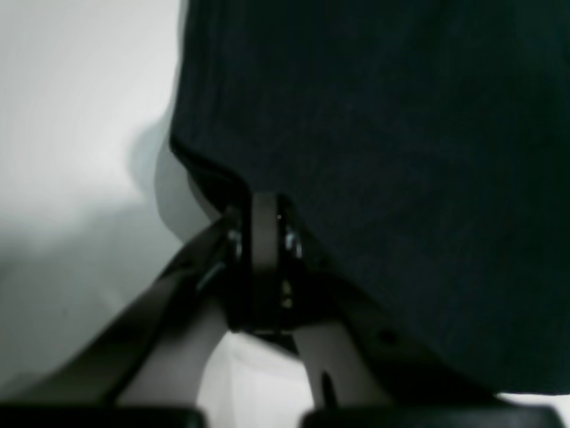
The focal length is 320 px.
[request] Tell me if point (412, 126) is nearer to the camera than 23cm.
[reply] Yes
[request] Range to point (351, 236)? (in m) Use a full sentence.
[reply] In camera coordinates, point (351, 236) has a depth of 0.164m.
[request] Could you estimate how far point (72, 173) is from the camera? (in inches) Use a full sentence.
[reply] The estimated depth of point (72, 173) from the camera is 6.0in.
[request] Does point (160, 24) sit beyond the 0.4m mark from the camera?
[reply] No
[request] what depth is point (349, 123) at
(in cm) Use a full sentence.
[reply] In camera coordinates, point (349, 123) has a depth of 17.8cm.
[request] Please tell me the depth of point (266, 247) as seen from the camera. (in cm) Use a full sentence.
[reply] Measured from the camera, point (266, 247) is 9.7cm away.
